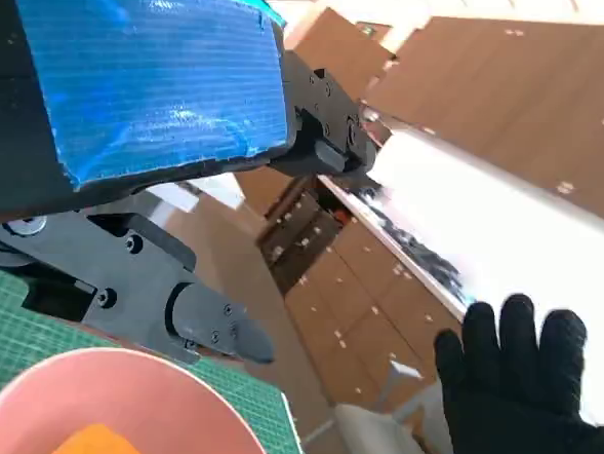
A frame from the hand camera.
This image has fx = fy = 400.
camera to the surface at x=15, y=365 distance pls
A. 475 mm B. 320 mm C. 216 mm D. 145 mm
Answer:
B
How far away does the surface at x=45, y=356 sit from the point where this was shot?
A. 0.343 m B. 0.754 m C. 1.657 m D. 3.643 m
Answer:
A
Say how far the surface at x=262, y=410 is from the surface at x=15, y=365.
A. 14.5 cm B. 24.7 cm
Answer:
B
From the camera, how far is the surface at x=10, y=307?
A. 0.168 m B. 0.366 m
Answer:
B
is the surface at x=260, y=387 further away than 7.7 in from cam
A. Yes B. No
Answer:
A
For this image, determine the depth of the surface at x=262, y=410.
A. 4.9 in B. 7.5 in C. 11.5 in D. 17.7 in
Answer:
D
